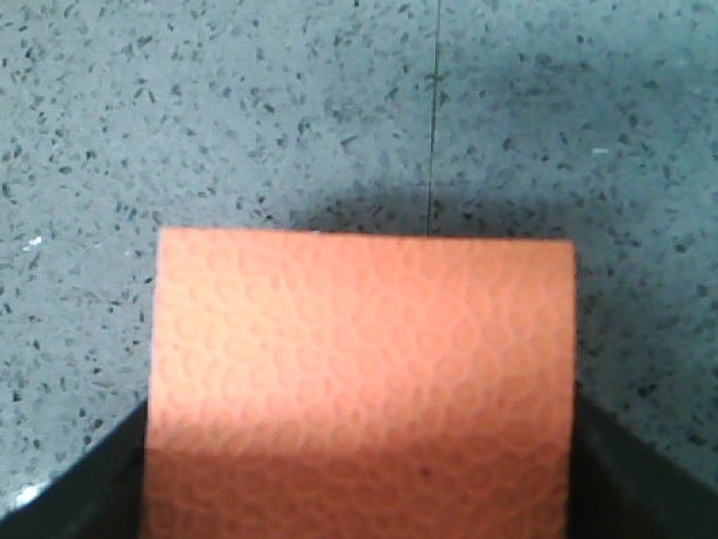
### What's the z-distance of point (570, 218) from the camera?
16.3 cm

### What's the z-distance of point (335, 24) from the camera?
17.1 cm

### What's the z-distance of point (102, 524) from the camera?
7.6 cm

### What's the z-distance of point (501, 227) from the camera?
16.4 cm

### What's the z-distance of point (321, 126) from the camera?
16.8 cm

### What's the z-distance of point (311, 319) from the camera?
8.9 cm

